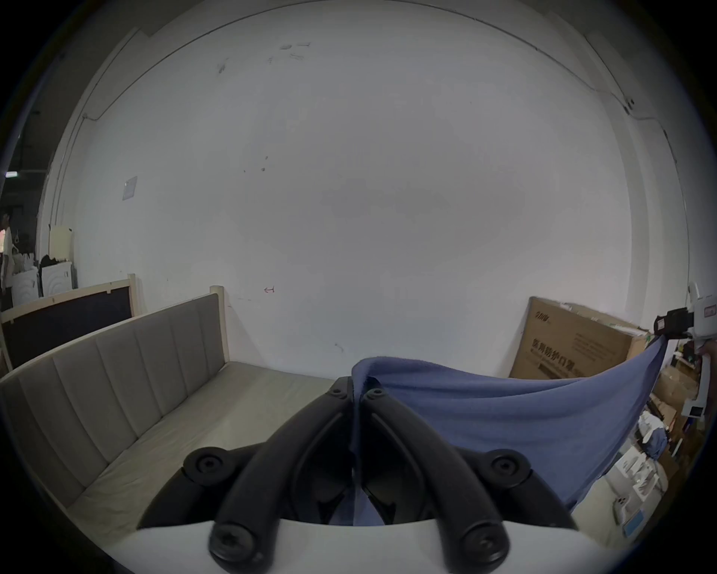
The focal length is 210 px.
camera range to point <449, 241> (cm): 82.9
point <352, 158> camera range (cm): 78.9
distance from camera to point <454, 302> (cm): 86.8
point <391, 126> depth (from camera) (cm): 75.6
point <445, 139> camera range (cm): 75.4
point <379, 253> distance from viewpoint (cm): 84.9
